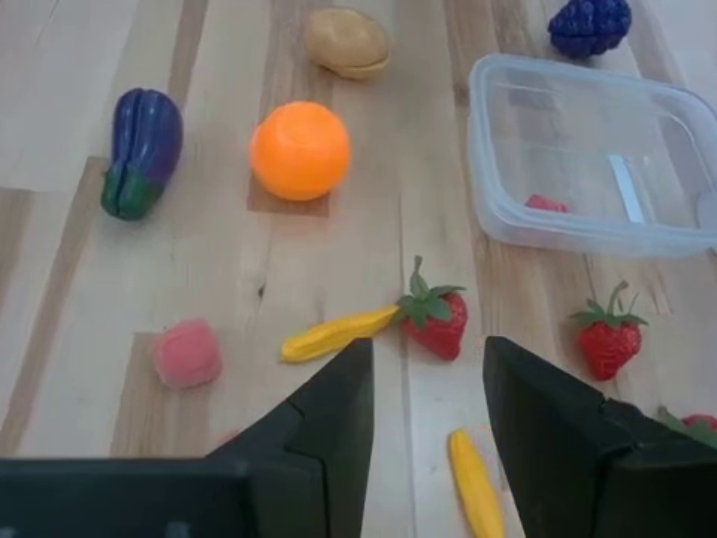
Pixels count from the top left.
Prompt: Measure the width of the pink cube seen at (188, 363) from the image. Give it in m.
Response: Best guess: 0.03 m.

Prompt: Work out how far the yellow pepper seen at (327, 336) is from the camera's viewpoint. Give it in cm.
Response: The camera is 24 cm from the yellow pepper seen at (327, 336).

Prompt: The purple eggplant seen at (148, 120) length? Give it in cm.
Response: Maybe 7 cm.

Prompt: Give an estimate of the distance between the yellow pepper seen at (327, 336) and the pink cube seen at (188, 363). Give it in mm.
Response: It's about 65 mm.

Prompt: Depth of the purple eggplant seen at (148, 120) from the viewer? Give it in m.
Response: It's about 0.25 m away.

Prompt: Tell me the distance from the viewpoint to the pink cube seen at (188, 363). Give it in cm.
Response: Roughly 21 cm from the viewpoint.

